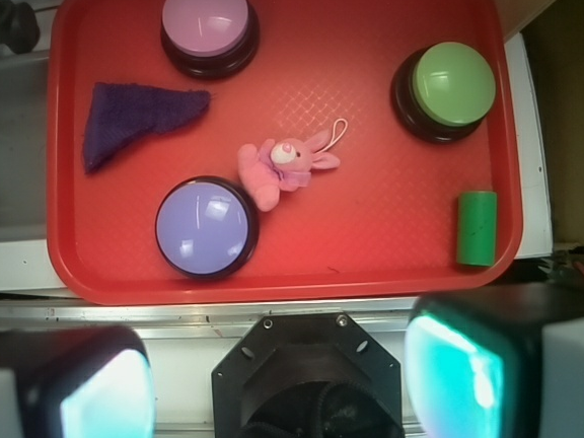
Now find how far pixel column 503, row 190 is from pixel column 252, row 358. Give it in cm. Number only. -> 26.4
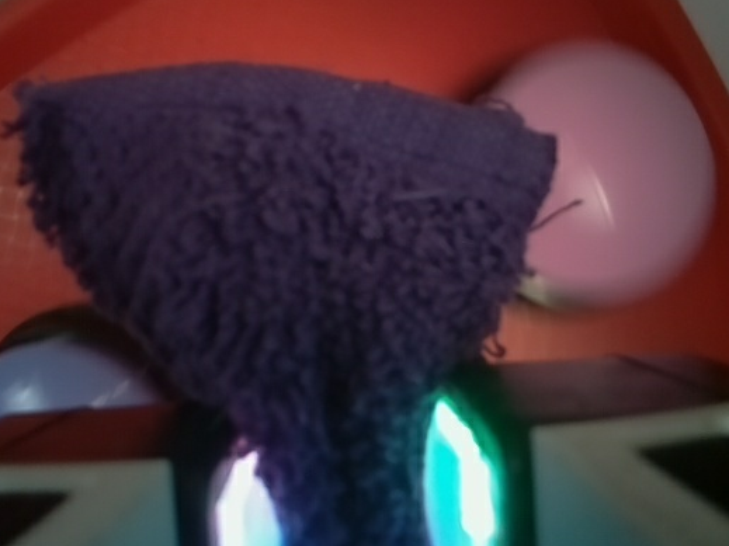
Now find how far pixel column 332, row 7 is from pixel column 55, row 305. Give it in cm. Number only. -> 13.9
